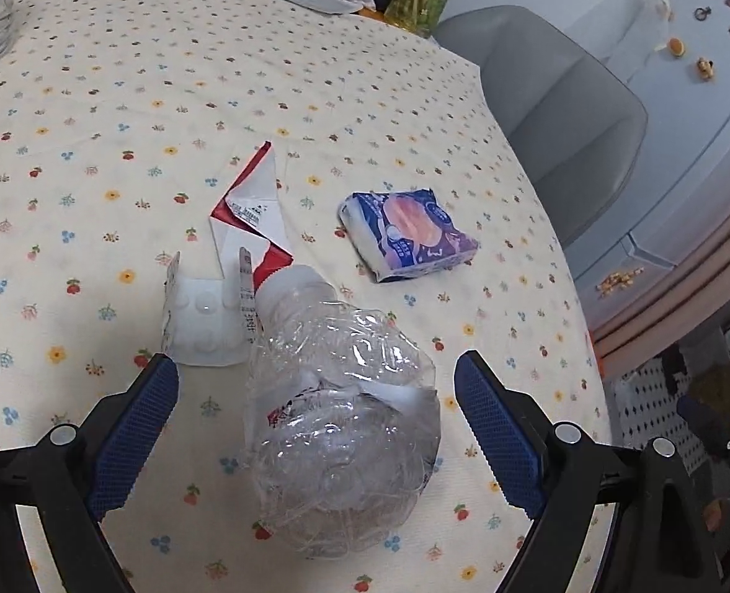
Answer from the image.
In this image, which is closer: pixel 425,152 or pixel 151,539? pixel 151,539
At what distance from the camera does pixel 411,371 appear? 130 mm
I need to know if pixel 453,508 is closer than 300 mm to the camera. yep
Range to pixel 20,135? 141 mm
am i right that pixel 425,160 is further from camera than pixel 200,201 yep
How much is the distance from pixel 151,539 to pixel 425,160? 297 mm
So how far is pixel 425,152 from pixel 411,371? 222 mm
Measure how far pixel 200,201 and pixel 20,135 are from each other. 132 mm
